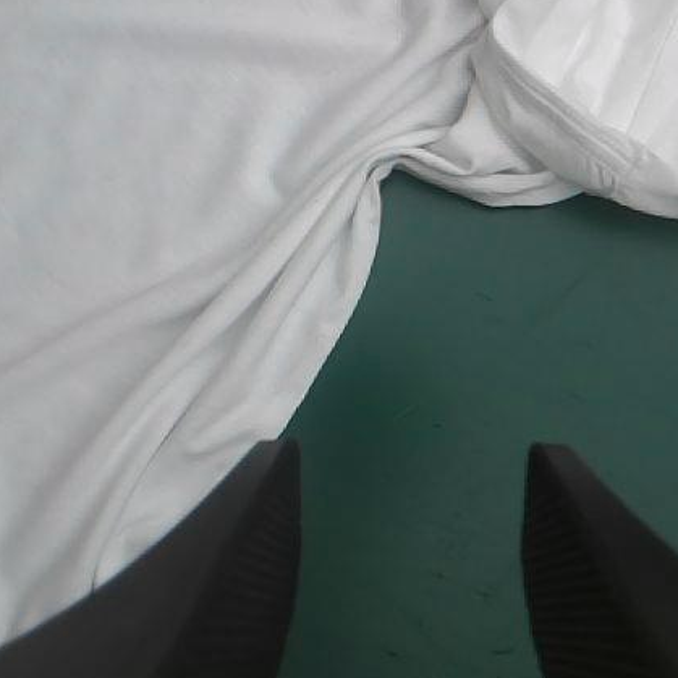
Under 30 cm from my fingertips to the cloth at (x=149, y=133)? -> yes
